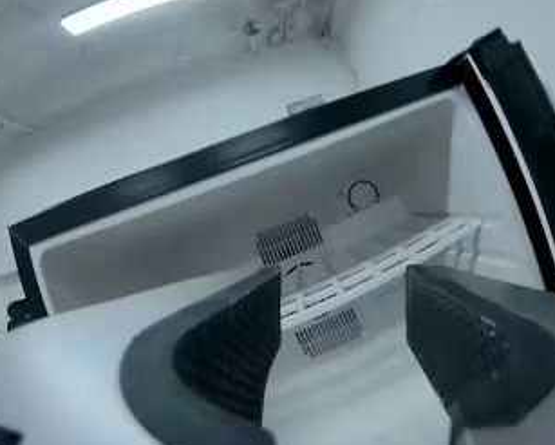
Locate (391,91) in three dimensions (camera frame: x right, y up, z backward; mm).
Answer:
(81, 92, -167)

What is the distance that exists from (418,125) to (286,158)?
0.121m

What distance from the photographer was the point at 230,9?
7.630 ft

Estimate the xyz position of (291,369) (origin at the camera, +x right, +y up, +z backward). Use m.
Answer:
(0.014, -0.208, -0.391)

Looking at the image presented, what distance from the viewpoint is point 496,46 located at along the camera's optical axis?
4.82 inches

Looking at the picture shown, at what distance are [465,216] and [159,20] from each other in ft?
10.225

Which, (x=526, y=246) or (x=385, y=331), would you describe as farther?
(x=385, y=331)

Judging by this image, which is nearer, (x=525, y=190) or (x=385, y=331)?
(x=525, y=190)

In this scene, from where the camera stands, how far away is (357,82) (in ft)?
9.518

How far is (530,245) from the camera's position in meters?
0.169

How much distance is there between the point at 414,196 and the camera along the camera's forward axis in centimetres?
31.3

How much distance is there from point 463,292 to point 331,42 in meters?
3.686

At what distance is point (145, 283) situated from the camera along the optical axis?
1.077ft

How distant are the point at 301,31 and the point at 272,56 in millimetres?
519

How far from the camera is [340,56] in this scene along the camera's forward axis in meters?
2.897

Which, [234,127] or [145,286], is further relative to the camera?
[234,127]

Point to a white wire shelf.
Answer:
[380, 257]

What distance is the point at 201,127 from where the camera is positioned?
298.4 cm
